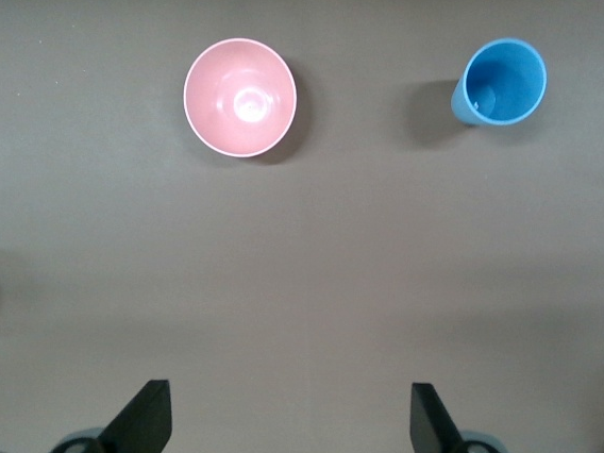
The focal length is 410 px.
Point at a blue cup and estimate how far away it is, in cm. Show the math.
Position in the image: (500, 90)
Endpoints: (498, 39), (498, 124)
Size in the image = 124 - 39 = 85 px
True size ≈ 9.6 cm
Distance from the camera = focal length * true size / size in the image = 410 * 9.6 / 85 = 46.3 cm
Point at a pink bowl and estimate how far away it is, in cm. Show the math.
Position in the image: (239, 86)
Endpoints: (240, 38), (240, 156)
Size in the image = 156 - 38 = 118 px
True size ≈ 13.6 cm
Distance from the camera = focal length * true size / size in the image = 410 * 13.6 / 118 = 47.3 cm
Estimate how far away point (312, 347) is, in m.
0.58
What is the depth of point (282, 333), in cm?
57.9
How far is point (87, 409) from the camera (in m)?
0.62
